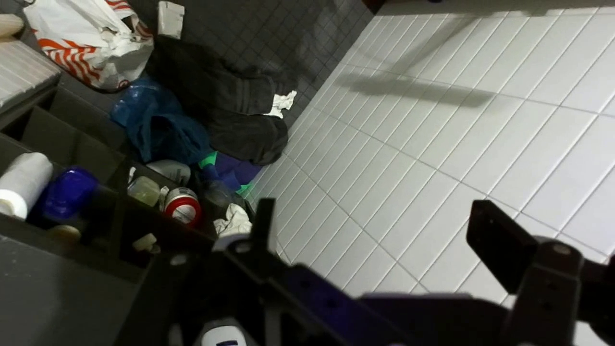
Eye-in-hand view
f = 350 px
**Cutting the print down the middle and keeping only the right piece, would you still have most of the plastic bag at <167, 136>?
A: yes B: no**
B: no

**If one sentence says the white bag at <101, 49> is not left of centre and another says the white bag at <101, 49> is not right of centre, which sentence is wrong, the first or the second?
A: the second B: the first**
B: the first

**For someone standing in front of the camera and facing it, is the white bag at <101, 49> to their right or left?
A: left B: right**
B: right

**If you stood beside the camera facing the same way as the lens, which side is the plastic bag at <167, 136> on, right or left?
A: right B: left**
B: left

